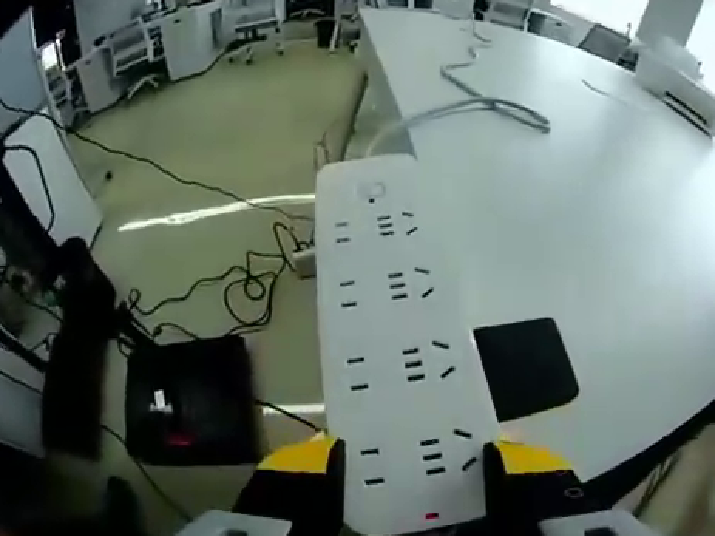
When the black box at (189, 414) is the comparison point, does the long white power strip sit farther from the camera or closer to it?
[A] farther
[B] closer
[B]
Horizontally in the photo, is the path from the black box at (189, 414) to the long white power strip to the right or to the left?
[A] right
[B] left
[A]
Considering the gripper fingers open to 10 cm, is the long white power strip narrow enough to fit between them?
[A] No
[B] Yes
[B]
